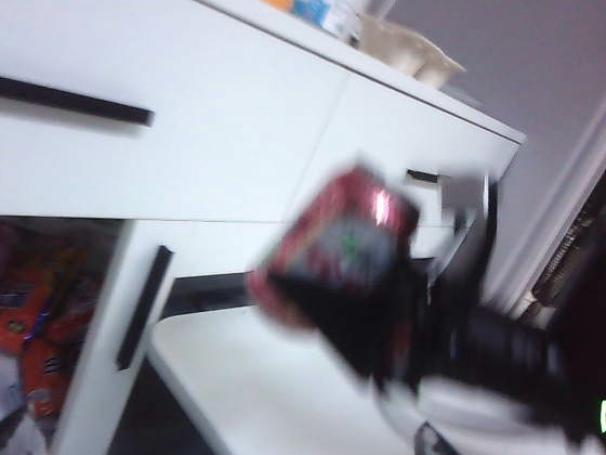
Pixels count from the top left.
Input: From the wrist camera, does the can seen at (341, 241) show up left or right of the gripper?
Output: right
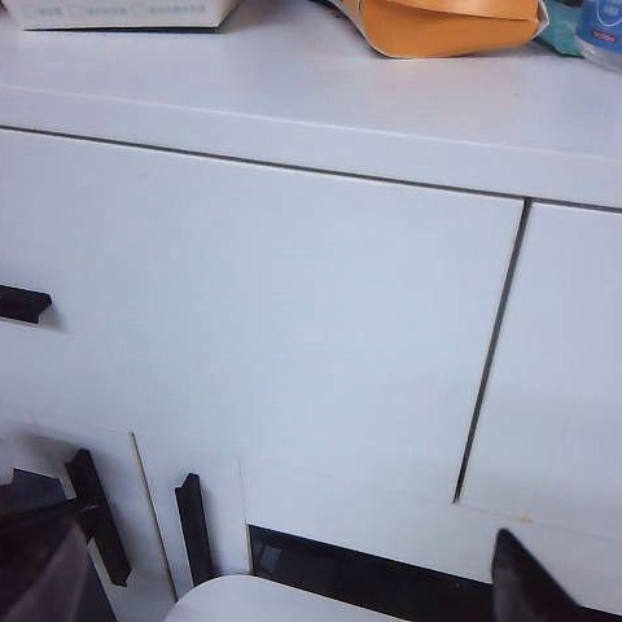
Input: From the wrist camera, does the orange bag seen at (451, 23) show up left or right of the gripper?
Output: right
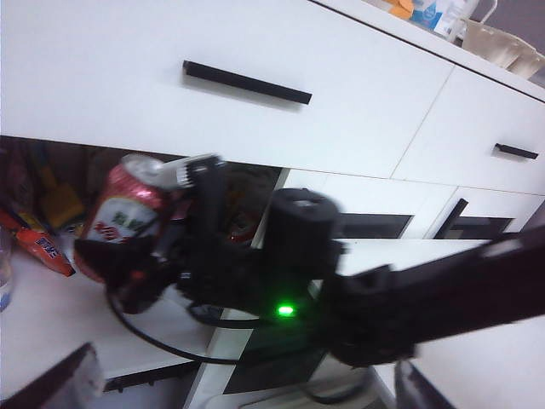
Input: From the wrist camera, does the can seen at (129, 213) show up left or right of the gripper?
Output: left
